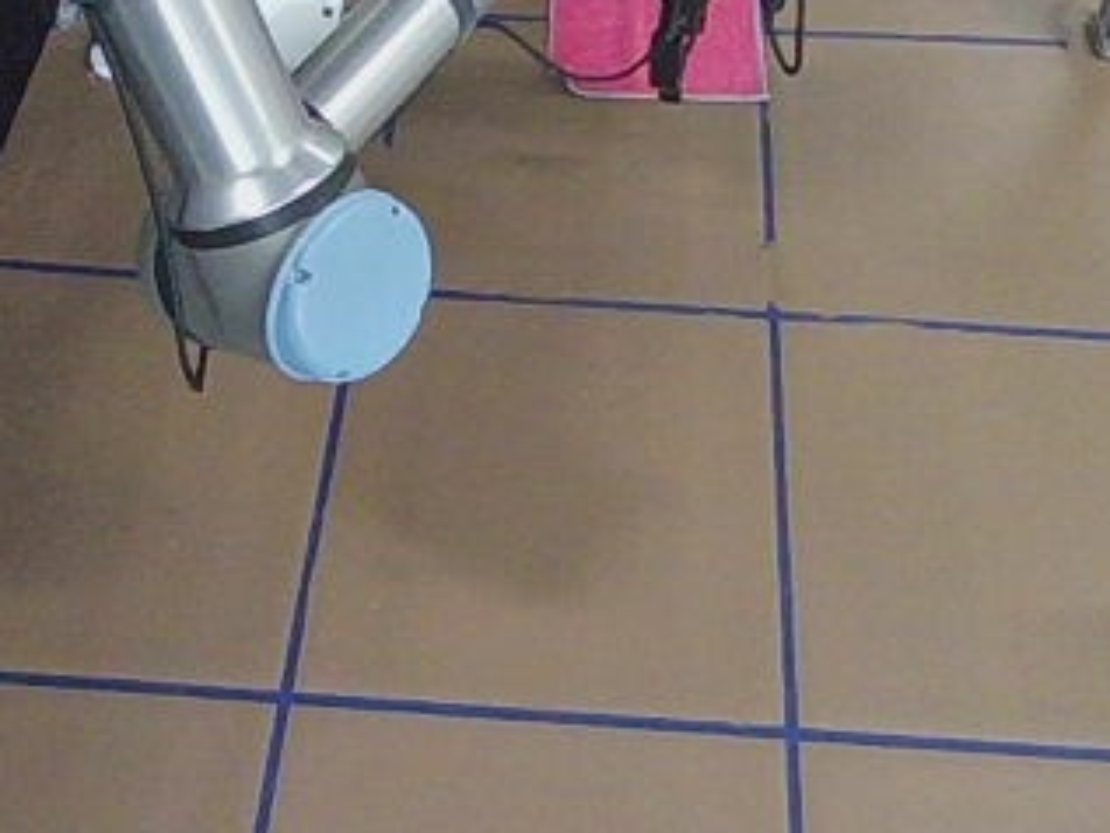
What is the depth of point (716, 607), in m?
1.067
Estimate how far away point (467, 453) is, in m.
1.148
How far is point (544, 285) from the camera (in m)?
1.260
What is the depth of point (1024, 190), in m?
1.331
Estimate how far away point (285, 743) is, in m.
1.003
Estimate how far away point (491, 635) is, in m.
1.053
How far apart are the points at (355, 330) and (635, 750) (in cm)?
44.2
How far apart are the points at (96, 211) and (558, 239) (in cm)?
46.9
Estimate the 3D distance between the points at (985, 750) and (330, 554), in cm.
54.7
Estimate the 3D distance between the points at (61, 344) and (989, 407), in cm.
86.4
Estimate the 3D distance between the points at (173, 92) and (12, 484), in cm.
56.7
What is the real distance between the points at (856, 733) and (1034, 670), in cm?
15.9
